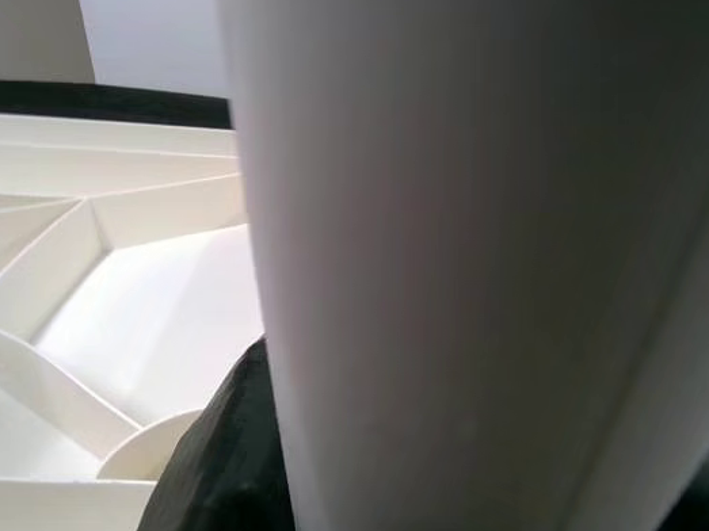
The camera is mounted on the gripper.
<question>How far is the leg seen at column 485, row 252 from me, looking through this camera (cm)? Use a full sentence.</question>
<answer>The distance from the camera to the leg seen at column 485, row 252 is 4.6cm.</answer>
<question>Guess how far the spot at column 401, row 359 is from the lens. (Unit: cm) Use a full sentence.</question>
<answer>Measured from the camera, the spot at column 401, row 359 is 5.2cm away.</answer>
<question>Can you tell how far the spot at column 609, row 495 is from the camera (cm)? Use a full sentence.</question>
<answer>Measured from the camera, the spot at column 609, row 495 is 5.9cm away.</answer>
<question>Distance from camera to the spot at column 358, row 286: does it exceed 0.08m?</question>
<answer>No.</answer>
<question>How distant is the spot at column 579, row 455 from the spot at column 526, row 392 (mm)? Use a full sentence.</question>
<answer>The distance of the spot at column 526, row 392 from the spot at column 579, row 455 is about 11mm.</answer>
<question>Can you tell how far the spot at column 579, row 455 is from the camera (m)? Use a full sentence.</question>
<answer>The spot at column 579, row 455 is at a depth of 0.055m.</answer>
